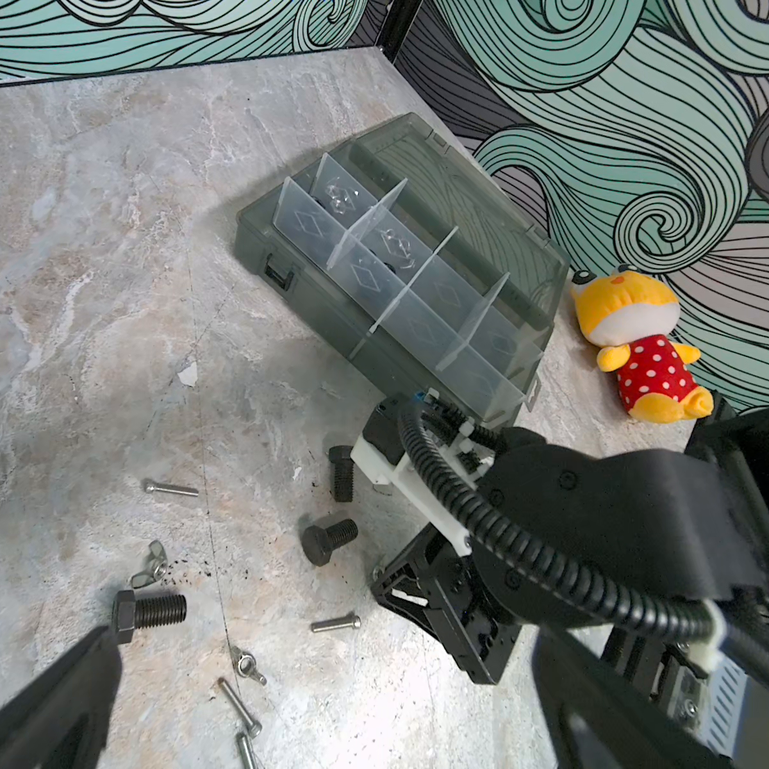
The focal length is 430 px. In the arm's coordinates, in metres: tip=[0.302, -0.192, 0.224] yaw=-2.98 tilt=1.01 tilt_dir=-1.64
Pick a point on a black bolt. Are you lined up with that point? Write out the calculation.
Black bolt: at (321, 540)
Spot straight below the gripper: (212, 640)
Gap right in the picture ≈ 0.065 m
Gap up in the picture ≈ 0.058 m
Picture right, in the arm's axes = (cos(yaw), sin(yaw)) = (cos(-2.98), sin(-2.98)) = (-0.987, -0.161)
Picture up, in the arm's axes = (-sin(yaw), cos(yaw)) = (0.161, -0.987)
Move = gap right × picture right + gap up × picture up = 0.065 × (-0.987, -0.161) + 0.058 × (0.161, -0.987) = (-0.055, -0.068) m
Goal = tip + move = (0.302, -0.192) + (-0.055, -0.068) = (0.247, -0.260) m
Length of the move = √((-0.055)² + (-0.068)²) = 0.087 m
Lined up (within 0.02 m)? 0.087 ≥ 0.02, so no
